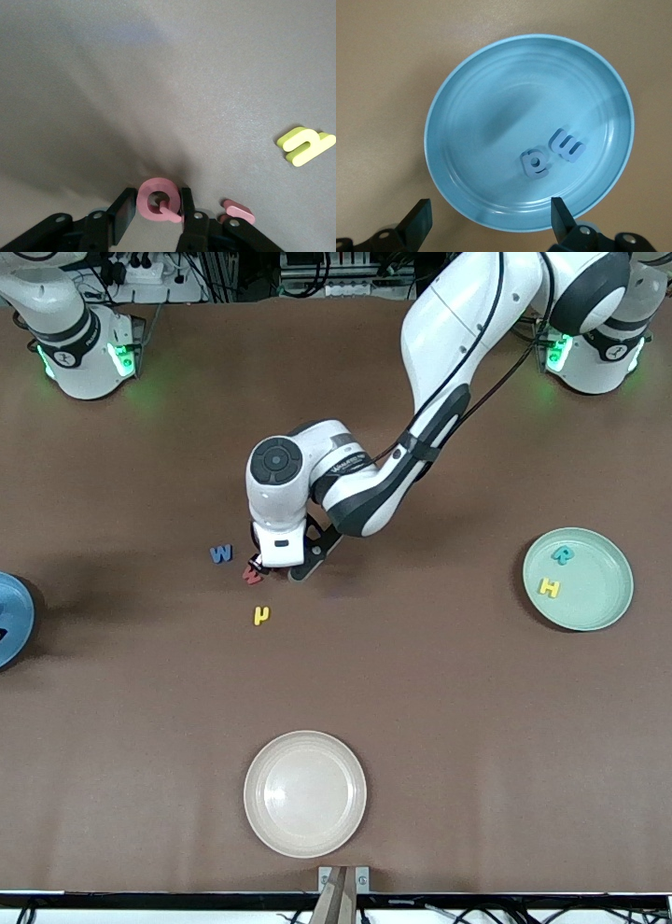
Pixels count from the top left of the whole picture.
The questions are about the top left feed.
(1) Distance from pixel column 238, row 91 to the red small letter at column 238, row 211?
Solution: About 8.8 cm
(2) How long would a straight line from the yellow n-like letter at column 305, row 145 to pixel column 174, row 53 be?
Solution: About 11.2 cm
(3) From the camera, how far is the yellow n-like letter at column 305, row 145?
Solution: About 14.3 cm
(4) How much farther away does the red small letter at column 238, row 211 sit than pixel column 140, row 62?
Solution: About 2.1 cm
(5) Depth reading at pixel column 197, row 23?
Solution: About 12.7 cm
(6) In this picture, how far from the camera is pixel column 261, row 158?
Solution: About 15.0 cm
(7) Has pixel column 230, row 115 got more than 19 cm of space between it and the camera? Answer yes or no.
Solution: No
